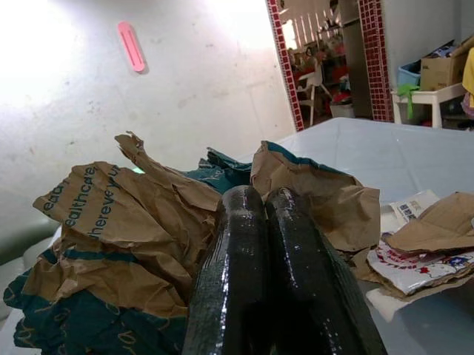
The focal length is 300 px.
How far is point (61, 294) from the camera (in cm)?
8.5
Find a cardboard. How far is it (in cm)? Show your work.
Pixel: (344, 206)
Endpoints: (252, 164), (379, 231)
Apparent span = sqrt((379 - 252)^2 + (231 - 164)^2) = 144 px
True span ≈ 5.5 cm
Depth = focal length * true span / apparent span = 300 * 5.5 / 144 = 11.5 cm
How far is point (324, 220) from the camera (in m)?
0.122
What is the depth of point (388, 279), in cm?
23.9
